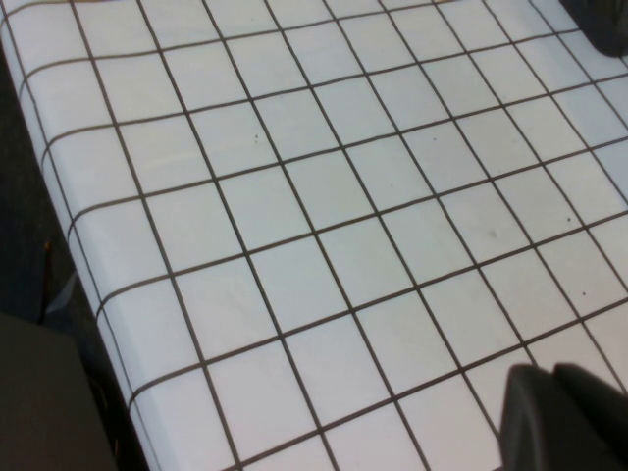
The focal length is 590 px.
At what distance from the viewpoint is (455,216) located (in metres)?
0.340

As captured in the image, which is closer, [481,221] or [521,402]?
[521,402]

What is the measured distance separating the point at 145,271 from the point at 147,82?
0.389ft

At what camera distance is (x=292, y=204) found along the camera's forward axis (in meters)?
0.325

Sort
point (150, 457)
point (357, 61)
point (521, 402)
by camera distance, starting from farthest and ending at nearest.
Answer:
1. point (357, 61)
2. point (150, 457)
3. point (521, 402)

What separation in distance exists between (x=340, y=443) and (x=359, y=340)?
0.050m

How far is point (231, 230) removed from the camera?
1.025 feet

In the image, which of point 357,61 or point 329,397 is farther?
point 357,61

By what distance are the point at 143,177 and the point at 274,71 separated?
0.108 meters

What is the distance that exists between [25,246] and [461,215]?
0.662 meters

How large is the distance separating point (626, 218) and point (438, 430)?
7.19 inches

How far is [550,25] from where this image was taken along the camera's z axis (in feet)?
1.407

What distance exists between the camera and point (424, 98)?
376 mm

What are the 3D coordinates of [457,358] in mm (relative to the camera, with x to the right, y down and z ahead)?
(73, 56, 301)

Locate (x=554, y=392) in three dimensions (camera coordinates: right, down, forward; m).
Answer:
(0.041, 0.024, 0.101)

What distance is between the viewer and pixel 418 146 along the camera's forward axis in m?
0.358

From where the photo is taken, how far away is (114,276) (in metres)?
0.291

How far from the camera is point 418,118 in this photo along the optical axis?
0.368 meters

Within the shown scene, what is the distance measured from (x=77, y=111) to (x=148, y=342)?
0.456ft

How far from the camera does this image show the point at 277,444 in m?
0.269

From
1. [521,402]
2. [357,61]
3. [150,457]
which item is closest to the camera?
[521,402]

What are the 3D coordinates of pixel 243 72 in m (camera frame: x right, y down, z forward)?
(-0.041, -0.106, 0.361)
